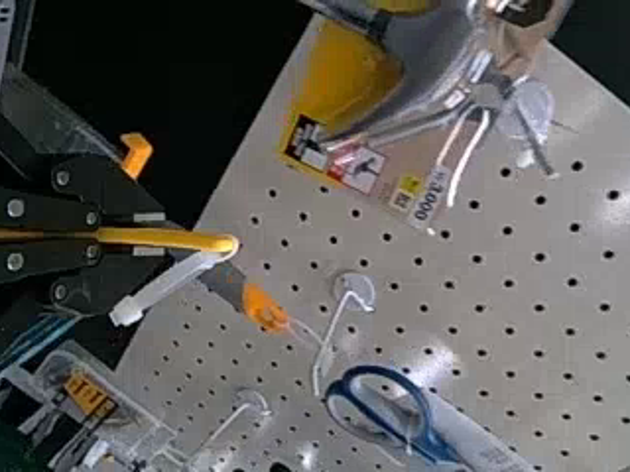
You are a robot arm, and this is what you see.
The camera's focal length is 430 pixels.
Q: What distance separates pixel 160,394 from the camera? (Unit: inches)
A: approximately 18.7 inches
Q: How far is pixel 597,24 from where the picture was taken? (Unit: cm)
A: approximately 25.5 centimetres
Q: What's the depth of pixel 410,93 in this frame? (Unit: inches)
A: approximately 7.1 inches
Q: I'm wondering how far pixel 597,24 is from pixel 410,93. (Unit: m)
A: approximately 0.171 metres
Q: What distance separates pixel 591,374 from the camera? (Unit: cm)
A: approximately 30.5 centimetres
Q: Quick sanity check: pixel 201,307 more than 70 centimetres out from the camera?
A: no
